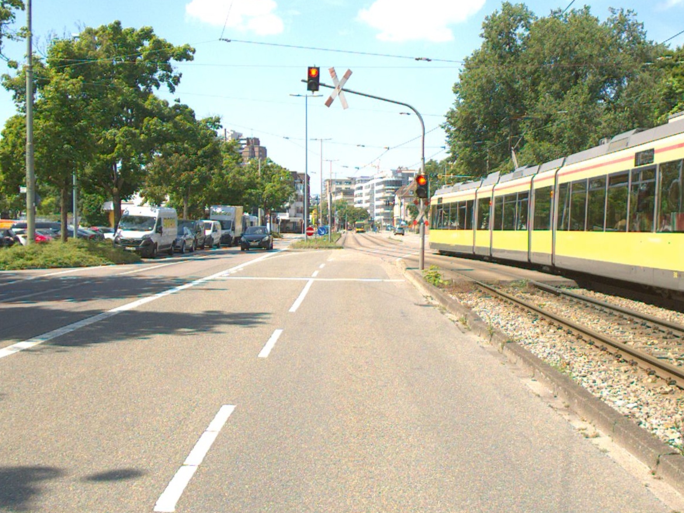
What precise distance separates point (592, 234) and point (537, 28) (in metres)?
50.9

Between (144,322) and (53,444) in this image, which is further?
(144,322)

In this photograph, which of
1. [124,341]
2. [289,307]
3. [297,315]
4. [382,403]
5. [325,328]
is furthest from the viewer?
[289,307]

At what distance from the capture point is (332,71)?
30733 millimetres

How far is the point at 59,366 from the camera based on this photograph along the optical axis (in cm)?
1027

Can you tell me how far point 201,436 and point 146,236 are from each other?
136 ft

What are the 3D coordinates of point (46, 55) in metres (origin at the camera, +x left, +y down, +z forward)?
(13.37, -8.65, 42.82)

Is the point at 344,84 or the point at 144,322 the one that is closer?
the point at 144,322

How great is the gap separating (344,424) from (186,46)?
48315 mm

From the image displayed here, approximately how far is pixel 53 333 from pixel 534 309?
28.0ft

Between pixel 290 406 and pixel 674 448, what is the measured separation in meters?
3.31

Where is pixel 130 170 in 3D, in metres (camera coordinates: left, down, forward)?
(11.41, -4.41, 51.11)

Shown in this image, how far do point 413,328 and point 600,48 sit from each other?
6149 cm

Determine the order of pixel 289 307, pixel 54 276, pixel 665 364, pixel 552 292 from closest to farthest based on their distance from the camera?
pixel 665 364, pixel 289 307, pixel 552 292, pixel 54 276

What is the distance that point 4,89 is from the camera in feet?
135

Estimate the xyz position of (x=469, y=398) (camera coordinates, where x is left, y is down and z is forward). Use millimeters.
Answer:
(-1158, 1223, 8568)

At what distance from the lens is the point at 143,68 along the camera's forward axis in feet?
166

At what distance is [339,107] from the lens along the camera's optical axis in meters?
30.7

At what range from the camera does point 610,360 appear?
11.3 m

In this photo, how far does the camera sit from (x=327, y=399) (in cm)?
845

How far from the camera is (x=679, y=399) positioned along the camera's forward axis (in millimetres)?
8733

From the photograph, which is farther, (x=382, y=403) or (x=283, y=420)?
(x=382, y=403)

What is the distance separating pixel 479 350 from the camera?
12292mm
